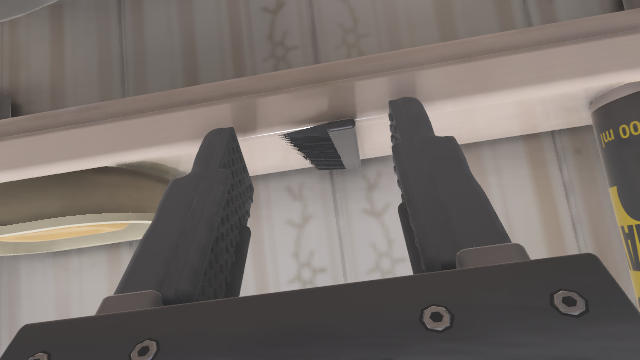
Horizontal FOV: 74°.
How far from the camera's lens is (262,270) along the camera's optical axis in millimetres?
293

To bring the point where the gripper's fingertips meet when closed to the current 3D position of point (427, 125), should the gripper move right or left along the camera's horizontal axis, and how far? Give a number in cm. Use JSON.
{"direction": "right", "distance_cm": 3.2}

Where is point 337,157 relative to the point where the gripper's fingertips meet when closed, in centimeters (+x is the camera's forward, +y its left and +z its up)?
(7.9, -1.1, 0.1)

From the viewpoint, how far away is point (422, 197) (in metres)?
0.10

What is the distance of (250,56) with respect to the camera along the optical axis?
12.59 inches

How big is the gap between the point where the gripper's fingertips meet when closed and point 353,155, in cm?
7.8

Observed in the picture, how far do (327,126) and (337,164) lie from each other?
107mm

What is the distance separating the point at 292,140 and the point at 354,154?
0.06 metres

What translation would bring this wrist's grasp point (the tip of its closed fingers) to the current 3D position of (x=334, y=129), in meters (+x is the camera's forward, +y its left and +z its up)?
(0.004, -0.006, 0.007)

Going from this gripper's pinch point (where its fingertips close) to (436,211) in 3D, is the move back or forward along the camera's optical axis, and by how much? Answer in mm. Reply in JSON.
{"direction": "back", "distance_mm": 60}

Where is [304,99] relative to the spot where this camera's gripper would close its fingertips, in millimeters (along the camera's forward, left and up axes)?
(20, 5, 21)

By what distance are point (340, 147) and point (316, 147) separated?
0.01m

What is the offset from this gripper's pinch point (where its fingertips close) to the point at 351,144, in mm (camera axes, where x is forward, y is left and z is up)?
(40, -15, 4)

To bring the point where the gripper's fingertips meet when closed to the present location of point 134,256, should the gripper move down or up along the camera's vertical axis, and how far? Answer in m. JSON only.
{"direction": "down", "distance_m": 0.029}

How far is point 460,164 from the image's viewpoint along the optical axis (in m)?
0.10

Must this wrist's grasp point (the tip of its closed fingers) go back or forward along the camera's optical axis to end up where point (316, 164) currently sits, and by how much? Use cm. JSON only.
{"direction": "forward", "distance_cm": 10.8}

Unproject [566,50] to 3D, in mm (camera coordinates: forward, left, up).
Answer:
(164, -94, 50)

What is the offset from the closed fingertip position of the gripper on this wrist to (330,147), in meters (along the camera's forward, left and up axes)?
(0.043, -0.006, 0.003)

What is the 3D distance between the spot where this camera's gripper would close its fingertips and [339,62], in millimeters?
47

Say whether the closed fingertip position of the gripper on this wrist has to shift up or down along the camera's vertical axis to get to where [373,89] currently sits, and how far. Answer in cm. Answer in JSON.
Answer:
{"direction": "up", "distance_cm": 2.5}
